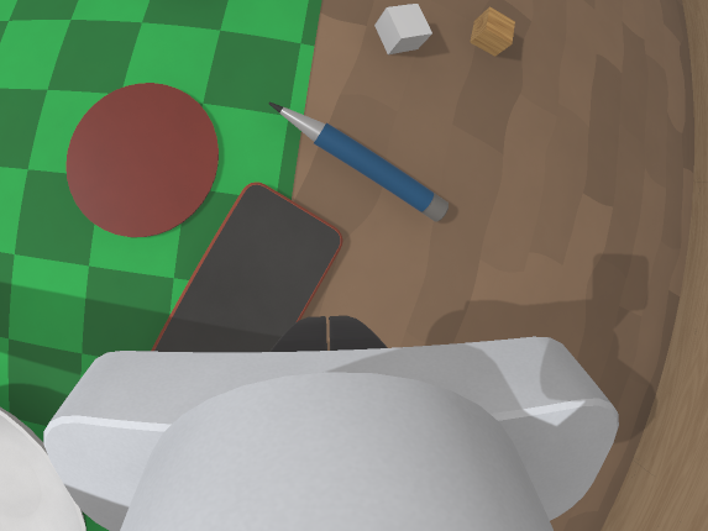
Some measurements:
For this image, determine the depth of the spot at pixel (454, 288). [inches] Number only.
12.0
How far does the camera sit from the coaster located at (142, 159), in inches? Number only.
9.4
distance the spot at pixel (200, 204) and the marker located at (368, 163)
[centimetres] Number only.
11.0
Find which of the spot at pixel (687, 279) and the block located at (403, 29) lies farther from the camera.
spot at pixel (687, 279)
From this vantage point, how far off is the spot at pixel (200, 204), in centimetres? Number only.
25.0
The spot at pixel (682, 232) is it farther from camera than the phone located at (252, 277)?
yes
